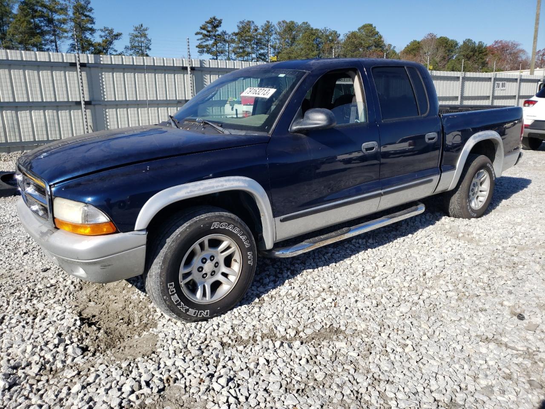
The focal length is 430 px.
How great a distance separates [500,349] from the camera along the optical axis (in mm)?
2977

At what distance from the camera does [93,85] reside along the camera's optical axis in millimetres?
10992

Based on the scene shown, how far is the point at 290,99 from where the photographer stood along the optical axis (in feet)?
11.9

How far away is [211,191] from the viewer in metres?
3.10

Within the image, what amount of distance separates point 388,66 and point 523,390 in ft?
10.6

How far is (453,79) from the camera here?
17.9 meters

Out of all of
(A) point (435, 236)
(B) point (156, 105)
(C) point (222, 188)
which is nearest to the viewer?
(C) point (222, 188)

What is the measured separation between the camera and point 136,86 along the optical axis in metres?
11.6

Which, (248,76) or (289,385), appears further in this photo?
(248,76)

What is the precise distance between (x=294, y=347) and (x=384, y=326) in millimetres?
754

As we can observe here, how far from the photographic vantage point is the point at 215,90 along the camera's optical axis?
14.2ft

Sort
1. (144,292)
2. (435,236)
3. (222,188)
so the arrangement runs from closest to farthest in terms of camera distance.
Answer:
1. (222,188)
2. (144,292)
3. (435,236)

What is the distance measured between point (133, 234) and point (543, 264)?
3.98 m

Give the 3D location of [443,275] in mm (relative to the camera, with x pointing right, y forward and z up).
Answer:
(1660, 4156, -683)

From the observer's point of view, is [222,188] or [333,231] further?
[333,231]

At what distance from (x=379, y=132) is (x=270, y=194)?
1.40 meters

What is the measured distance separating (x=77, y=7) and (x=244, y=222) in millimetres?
46612

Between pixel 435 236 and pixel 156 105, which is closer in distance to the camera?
pixel 435 236

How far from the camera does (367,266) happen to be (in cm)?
432

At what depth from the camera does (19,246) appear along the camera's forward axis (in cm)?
476

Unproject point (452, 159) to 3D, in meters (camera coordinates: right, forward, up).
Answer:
(2.12, 5.04, 0.52)

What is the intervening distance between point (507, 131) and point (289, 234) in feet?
13.1

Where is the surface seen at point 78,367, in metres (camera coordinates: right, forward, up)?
(-1.26, 2.79, -1.06)
